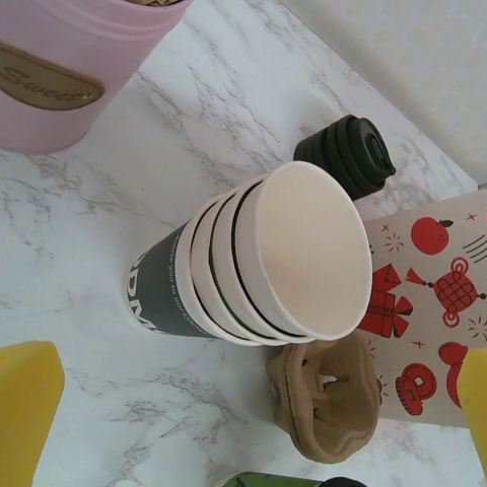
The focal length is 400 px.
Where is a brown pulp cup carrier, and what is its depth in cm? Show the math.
Location: (325, 379)
Edges: (276, 411), (377, 390)
Size in the image = sqrt((377 - 276)^2 + (411 - 390)^2) = 103 px
True size: about 9.5 cm
Depth = focal length * true size / size in the image = 400 * 9.5 / 103 = 36.9 cm
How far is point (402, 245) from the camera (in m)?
0.409
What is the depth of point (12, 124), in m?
0.227
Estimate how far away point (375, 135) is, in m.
0.443
